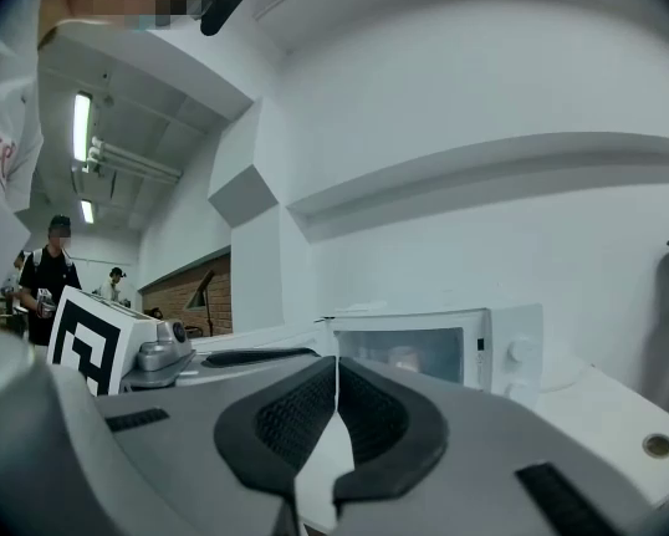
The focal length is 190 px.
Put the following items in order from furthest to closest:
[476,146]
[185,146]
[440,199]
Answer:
1. [185,146]
2. [440,199]
3. [476,146]

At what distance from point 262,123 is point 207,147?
148.3 cm

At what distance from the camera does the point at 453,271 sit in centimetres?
59.4

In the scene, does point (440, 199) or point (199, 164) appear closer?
point (440, 199)

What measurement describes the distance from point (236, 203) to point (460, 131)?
0.99 meters

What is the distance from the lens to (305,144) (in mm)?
792

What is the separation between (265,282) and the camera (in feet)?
2.59

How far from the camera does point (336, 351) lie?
0.43 meters

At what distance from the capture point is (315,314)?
0.87m

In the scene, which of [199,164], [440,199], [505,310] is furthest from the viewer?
[199,164]

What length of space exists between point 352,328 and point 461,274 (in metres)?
0.46

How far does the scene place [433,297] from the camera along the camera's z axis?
623mm

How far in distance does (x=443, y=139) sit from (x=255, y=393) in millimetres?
740

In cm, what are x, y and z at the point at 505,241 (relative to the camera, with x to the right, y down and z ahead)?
(59.0, -9.0, 50.5)

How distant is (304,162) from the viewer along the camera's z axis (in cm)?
78.1

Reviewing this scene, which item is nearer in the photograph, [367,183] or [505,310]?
[505,310]

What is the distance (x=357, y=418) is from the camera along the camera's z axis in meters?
0.08

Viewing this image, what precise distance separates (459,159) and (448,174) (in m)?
0.09

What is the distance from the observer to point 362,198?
79.7 cm

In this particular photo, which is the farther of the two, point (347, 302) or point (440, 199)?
point (347, 302)

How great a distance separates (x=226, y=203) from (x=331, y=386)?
1027 millimetres

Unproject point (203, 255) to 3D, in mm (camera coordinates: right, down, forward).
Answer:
(-1018, -95, 1294)

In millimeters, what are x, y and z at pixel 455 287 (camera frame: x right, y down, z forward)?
(426, 71, 585)
